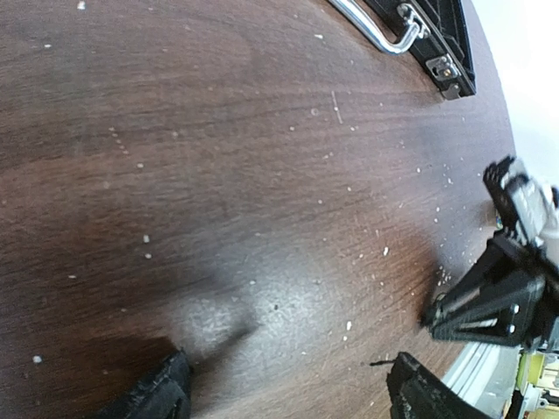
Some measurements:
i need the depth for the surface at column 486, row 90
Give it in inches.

Roughly 15.1 in

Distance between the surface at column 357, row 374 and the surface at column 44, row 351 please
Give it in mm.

Roughly 156 mm

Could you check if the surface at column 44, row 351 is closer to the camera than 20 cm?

Yes

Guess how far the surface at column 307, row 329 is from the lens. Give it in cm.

Roughly 13.1 cm

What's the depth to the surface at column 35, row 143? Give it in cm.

Roughly 6.8 cm

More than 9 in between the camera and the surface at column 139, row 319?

No

